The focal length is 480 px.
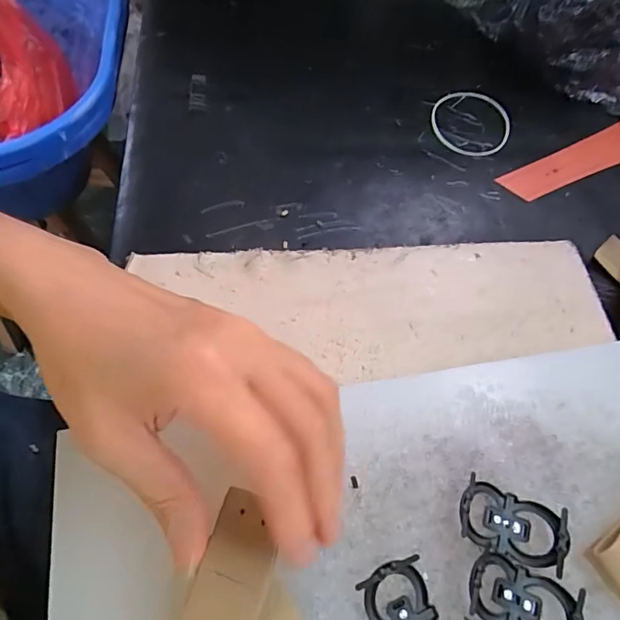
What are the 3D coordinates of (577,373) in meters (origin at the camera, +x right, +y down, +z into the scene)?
(0.145, 0.034, 0.257)

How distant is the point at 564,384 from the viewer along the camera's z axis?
0.25 m

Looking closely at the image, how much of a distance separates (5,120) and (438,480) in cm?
46.3

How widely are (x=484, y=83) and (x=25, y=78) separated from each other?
0.44 m

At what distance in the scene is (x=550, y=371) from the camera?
255 millimetres

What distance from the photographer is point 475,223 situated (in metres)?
0.36

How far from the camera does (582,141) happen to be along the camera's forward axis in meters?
0.42

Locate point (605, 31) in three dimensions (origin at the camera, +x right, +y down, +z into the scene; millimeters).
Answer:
(243, -229, 394)

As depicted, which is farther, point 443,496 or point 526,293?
point 526,293

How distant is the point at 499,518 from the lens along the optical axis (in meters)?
0.21

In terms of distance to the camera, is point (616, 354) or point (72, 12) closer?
point (616, 354)

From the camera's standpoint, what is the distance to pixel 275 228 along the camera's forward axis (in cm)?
34.2

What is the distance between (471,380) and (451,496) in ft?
0.20

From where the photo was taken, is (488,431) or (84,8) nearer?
(488,431)

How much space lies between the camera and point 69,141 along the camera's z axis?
0.41m

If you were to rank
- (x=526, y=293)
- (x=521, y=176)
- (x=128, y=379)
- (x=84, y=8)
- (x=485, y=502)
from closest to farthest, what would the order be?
(x=128, y=379), (x=485, y=502), (x=526, y=293), (x=521, y=176), (x=84, y=8)

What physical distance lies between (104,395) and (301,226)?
21.2 cm

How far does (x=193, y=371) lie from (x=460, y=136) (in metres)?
0.35

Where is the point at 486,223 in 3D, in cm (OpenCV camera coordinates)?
(13.5, -6.7, 36.4)

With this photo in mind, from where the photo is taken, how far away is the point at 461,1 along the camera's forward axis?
0.50 meters

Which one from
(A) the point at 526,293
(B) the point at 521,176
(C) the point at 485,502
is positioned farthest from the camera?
(B) the point at 521,176

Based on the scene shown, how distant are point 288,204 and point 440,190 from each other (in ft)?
0.40

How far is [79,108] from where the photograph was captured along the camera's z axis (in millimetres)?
408
